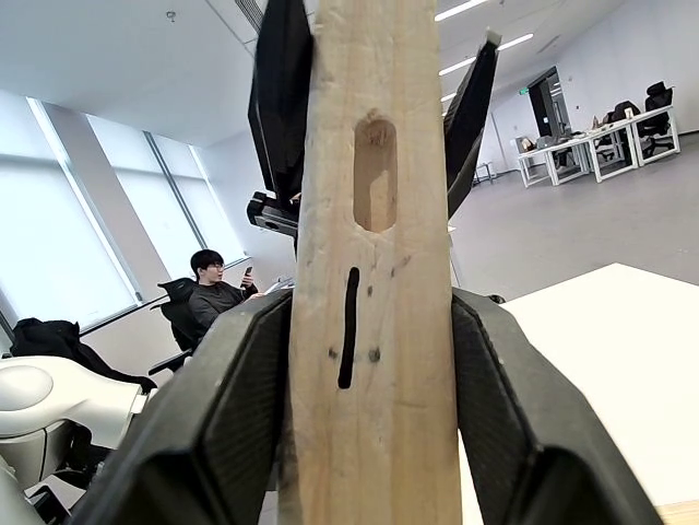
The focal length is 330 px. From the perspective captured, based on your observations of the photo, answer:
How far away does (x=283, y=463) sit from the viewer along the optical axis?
7.4cm

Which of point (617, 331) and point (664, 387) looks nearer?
point (664, 387)

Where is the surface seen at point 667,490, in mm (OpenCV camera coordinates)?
(271, 186, 284)

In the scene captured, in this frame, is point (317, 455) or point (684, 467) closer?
point (317, 455)

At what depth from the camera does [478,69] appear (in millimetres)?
103

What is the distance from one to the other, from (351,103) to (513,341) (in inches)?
2.85

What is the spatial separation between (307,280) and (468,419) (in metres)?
0.048

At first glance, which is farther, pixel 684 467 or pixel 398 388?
pixel 684 467

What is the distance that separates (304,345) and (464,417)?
0.040 metres

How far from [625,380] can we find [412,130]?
0.493 metres

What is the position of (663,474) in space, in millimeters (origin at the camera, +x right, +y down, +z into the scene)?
(279, 179, 298)

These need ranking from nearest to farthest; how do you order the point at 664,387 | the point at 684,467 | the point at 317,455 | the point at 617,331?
the point at 317,455, the point at 684,467, the point at 664,387, the point at 617,331

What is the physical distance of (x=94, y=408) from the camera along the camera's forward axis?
0.293 metres

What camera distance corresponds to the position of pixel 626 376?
1.398 ft

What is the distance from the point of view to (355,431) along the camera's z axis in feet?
0.238

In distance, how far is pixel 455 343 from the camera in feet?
0.255

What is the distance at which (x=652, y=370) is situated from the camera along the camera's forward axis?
16.37 inches

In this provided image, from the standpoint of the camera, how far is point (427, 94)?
91 millimetres

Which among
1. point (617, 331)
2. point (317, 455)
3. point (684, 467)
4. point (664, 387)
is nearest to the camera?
point (317, 455)

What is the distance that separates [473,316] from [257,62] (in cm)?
8.5

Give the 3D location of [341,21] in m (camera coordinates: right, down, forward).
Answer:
(-0.006, -0.074, 0.096)

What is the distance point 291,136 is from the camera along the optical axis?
100 mm

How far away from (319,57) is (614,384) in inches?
20.05
